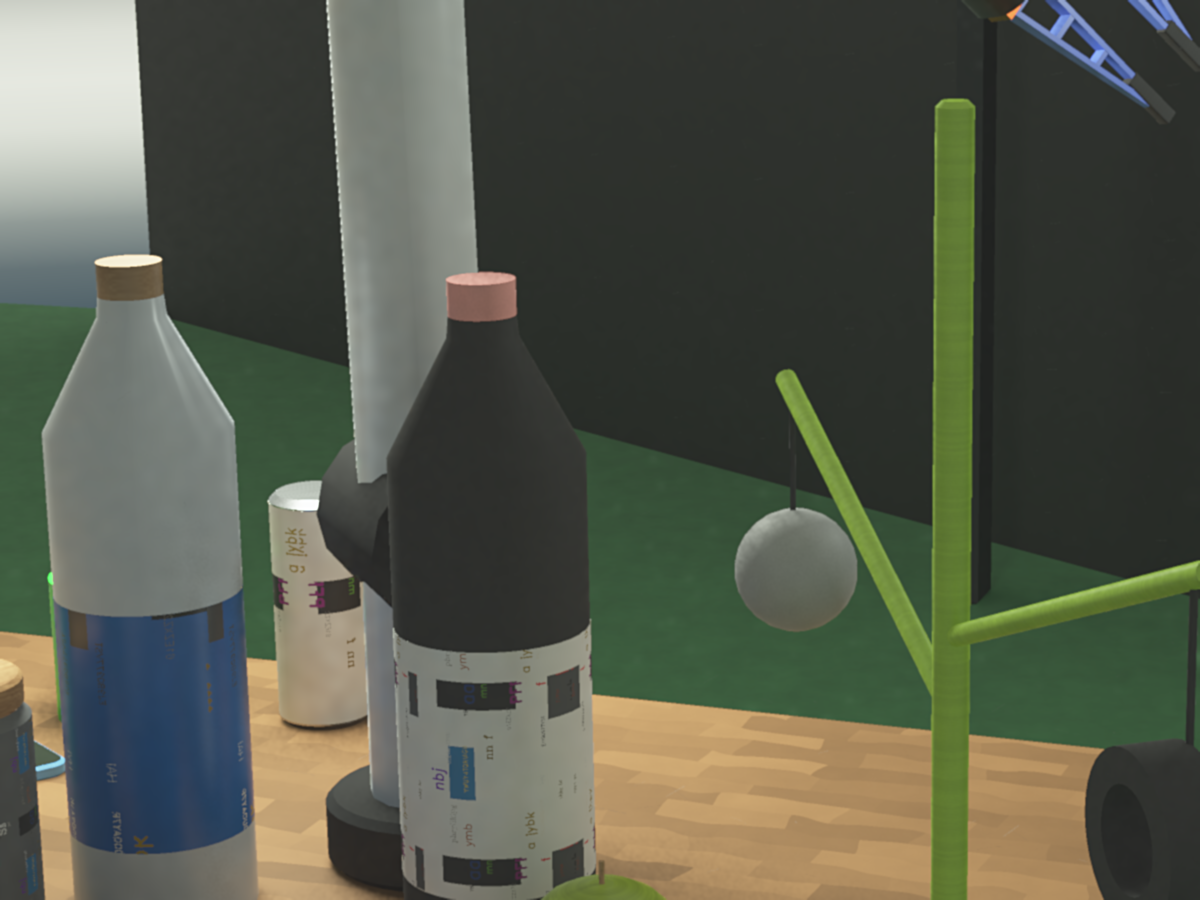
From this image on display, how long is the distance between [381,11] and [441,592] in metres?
0.269

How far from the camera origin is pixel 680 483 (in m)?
4.902

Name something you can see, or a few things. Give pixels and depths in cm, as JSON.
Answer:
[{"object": "bottle", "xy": [149, 610], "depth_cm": 129.7}]

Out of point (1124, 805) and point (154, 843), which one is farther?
point (154, 843)

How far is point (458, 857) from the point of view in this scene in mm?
1258

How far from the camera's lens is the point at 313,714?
160.4cm

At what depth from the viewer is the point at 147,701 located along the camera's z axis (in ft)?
4.287

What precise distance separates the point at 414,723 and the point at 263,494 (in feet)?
12.030

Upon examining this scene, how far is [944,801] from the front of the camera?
38.47 inches

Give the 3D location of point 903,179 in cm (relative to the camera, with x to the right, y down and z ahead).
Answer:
(48.0, -42.8, 451.9)

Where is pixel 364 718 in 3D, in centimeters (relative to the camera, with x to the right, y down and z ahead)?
(-13.4, 15.2, 162.1)

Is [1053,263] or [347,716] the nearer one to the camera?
[347,716]

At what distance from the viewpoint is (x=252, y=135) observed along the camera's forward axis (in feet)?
19.874

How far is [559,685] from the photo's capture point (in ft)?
4.095

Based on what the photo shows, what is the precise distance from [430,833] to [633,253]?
12.690 ft

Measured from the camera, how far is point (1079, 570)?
4.330 meters

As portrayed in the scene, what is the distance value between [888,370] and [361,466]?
10.857 feet

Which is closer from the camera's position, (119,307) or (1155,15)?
(119,307)
